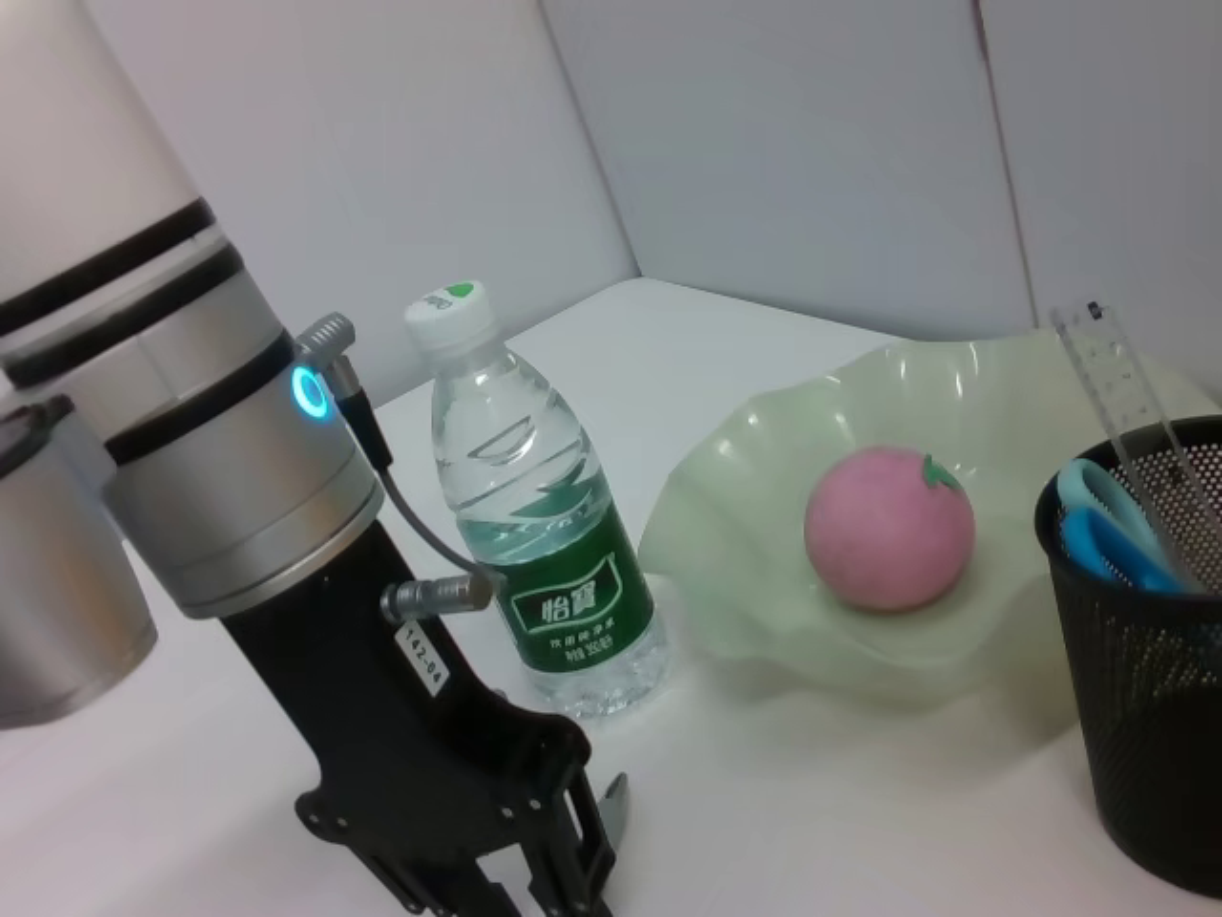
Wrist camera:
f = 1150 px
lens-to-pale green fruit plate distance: 50 cm
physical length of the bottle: 18 cm
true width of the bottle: 6 cm
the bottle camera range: 41 cm
